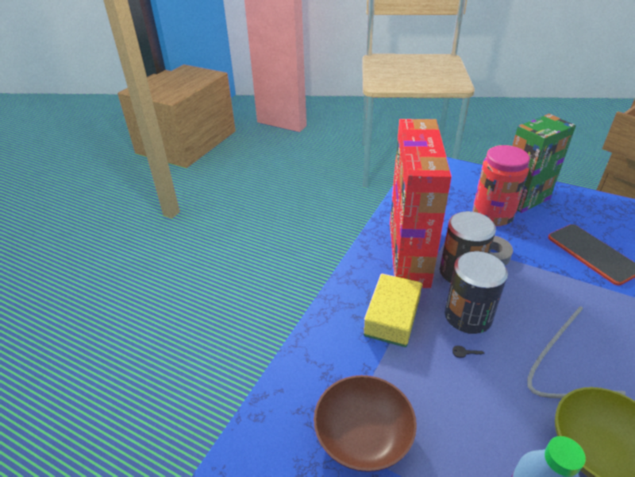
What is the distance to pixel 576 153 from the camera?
2410 millimetres

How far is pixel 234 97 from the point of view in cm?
300.0

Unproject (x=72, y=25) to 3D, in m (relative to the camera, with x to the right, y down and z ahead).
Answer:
(-1.414, -1.226, 2.818)

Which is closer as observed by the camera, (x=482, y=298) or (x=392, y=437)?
(x=392, y=437)

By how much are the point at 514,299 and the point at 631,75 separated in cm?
268.7

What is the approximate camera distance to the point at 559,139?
2.956 ft

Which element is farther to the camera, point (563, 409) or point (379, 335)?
point (379, 335)

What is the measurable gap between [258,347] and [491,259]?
3.252 ft

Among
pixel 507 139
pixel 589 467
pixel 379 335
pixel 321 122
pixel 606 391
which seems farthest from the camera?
pixel 321 122

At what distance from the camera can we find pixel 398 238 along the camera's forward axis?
79.7 centimetres

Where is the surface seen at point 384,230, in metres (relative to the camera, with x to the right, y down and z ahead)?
(0.130, -0.015, 0.945)

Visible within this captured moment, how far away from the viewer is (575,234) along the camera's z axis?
91.4 cm

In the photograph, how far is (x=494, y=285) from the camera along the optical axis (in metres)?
0.679

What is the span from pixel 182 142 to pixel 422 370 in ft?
6.177

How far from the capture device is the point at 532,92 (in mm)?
2898

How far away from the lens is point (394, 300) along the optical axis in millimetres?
751

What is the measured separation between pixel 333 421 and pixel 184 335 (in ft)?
3.478
